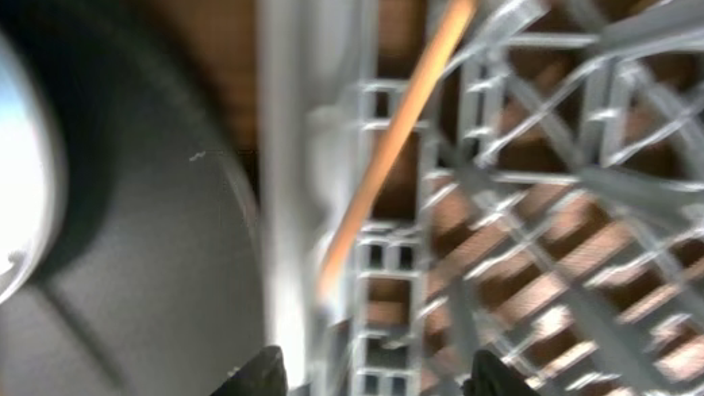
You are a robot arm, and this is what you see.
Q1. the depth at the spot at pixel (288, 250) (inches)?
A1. 4.6 in

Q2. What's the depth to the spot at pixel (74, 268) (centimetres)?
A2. 24.5 cm

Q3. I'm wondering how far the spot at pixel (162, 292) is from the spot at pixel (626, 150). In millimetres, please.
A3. 236 mm

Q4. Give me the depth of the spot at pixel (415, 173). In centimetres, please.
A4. 20.3 cm

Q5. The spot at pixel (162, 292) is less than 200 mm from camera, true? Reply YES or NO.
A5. NO

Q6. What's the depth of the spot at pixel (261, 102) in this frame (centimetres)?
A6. 21.3 cm

